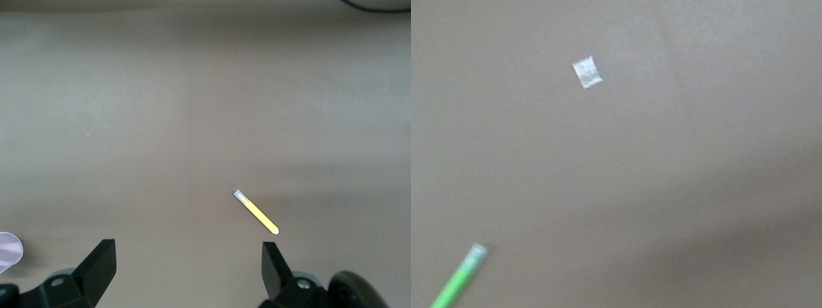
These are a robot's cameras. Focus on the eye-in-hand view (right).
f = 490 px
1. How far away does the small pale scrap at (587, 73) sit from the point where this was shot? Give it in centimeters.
I'd say 56.4 cm.
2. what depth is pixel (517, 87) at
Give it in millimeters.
582 mm from the camera.
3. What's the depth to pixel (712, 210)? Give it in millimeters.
I'd estimate 555 mm.
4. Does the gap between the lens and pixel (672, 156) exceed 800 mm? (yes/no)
No
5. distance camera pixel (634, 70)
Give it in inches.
It's about 21.8 in away.
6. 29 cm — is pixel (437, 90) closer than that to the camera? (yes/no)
No
